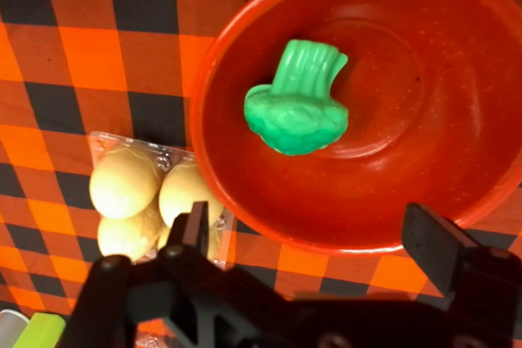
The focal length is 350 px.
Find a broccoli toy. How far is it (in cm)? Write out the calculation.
Position in the image: (297, 114)
Endpoints: (268, 145), (343, 54)
Span in the image = √((343 - 268)² + (145 - 54)²) = 118 px
Real span ≈ 6.2 cm
Distance from the camera = focal length × real span / span in the image = 350 × 6.2 / 118 = 18.4 cm
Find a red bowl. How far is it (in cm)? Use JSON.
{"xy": [386, 194], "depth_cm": 22.1}
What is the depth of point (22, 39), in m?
0.236
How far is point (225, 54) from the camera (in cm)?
16.0
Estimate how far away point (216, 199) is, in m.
0.222
